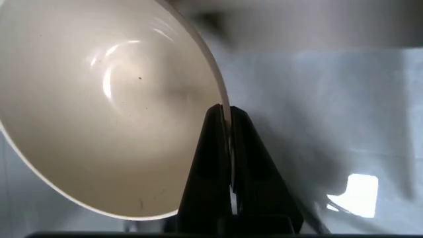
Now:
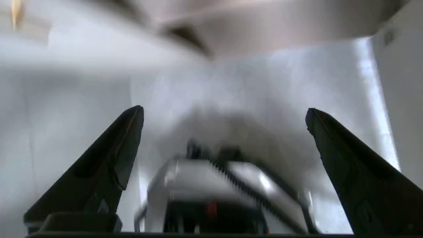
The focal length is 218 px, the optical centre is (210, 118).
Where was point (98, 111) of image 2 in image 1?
hidden
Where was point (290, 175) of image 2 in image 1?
[302, 189]
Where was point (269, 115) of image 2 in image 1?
[287, 122]
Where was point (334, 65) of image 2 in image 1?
[371, 73]
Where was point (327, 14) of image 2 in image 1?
[386, 13]
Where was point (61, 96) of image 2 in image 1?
hidden
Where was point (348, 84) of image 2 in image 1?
[385, 98]
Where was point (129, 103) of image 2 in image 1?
hidden
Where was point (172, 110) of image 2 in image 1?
hidden
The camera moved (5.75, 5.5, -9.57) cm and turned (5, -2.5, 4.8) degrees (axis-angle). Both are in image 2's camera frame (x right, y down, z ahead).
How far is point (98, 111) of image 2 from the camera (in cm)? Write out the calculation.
In image 1: hidden, so can't triangulate
Estimated depth ≈ 76.6 cm
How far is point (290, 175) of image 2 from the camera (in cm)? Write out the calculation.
In image 1: (302, 189)
Lens distortion: small
With the camera's turn undone = (302, 189) rotated by (-5, 2.5, -4.8) degrees = (323, 204)
Parallax in x = 323 - 290 = 33 px
Pixels from centre = 323 - 210 = 113 px
Depth = (focal length * move right - pixels from centre * move ahead) / parallax = (218 * 5.75 - 113 * (-9.57)) / 33 = (1253.5 - (-1081.41)) / 33 = 2334.91 / 33 = 70.8 cm
